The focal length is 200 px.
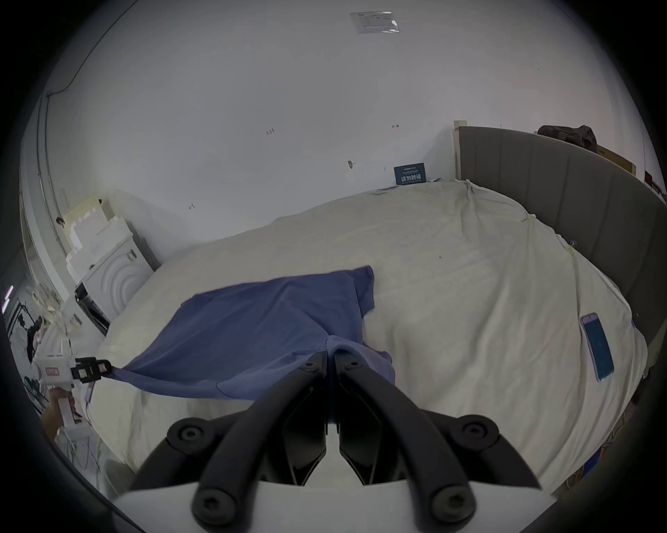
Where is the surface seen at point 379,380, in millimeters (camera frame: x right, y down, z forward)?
(19, 47, 71)

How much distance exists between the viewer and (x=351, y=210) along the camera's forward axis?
0.81 m

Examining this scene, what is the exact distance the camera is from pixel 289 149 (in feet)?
2.79

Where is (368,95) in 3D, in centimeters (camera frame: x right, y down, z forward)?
(16.5, -81.9, 69.7)

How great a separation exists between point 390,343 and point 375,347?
0.086ft

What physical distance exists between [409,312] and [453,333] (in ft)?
0.31

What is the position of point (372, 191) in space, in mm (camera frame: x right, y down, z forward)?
(191, -375, 927)

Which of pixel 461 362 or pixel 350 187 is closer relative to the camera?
pixel 461 362

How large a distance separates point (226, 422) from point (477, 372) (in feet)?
1.10

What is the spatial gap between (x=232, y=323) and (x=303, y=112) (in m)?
0.93

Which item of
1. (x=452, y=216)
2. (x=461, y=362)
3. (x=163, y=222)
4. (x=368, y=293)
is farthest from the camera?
(x=163, y=222)

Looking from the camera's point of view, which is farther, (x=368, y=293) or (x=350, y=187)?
(x=350, y=187)

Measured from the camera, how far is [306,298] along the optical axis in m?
0.42

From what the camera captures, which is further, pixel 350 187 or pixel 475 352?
pixel 350 187

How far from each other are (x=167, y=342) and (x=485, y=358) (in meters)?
0.75

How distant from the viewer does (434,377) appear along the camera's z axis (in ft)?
0.82

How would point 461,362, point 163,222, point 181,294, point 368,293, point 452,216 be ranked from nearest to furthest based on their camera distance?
1. point 461,362
2. point 368,293
3. point 452,216
4. point 181,294
5. point 163,222

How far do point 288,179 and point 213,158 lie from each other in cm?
45.0

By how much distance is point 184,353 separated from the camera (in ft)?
1.21

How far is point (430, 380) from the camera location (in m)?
0.25

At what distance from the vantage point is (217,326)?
16.44 inches

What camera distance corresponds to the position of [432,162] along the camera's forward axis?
2.926 ft

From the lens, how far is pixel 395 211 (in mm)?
693
